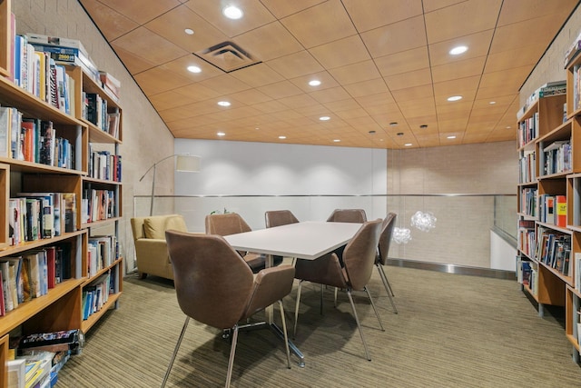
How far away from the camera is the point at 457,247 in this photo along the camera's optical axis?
510cm

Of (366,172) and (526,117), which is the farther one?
(366,172)

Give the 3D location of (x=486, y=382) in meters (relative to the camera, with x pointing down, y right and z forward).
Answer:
(1.11, 1.16, 1.64)

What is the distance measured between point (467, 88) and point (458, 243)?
3.00 meters

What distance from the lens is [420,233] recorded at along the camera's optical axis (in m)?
5.21

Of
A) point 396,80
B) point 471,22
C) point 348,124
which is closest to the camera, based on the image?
point 471,22

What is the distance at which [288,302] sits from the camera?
2.86 metres

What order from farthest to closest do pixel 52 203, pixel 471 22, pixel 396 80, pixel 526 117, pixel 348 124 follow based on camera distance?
pixel 348 124, pixel 396 80, pixel 526 117, pixel 471 22, pixel 52 203

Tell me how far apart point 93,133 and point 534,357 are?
12.0ft

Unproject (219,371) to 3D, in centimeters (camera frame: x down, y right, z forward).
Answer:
(112, -45, 175)

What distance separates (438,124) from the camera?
564 centimetres

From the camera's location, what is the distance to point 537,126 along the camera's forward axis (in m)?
2.41

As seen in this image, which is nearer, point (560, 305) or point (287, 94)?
point (560, 305)

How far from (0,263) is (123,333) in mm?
1195

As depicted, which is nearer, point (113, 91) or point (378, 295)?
point (113, 91)

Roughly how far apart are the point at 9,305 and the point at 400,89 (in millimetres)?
4266

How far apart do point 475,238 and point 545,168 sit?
10.6 ft

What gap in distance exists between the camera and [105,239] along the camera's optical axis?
2.41 metres

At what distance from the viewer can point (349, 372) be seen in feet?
5.66

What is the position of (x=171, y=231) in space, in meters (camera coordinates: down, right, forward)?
(0.19, -0.62, 1.45)

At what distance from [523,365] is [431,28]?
8.79ft

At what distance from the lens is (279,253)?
167 cm

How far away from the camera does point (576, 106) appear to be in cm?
171
